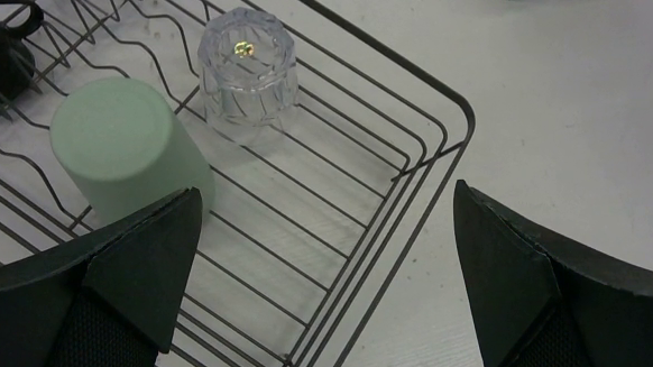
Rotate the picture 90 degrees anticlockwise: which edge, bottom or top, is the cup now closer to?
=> bottom
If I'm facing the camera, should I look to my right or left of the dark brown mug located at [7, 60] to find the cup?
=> left
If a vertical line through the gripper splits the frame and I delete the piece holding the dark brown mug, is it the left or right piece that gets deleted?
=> left
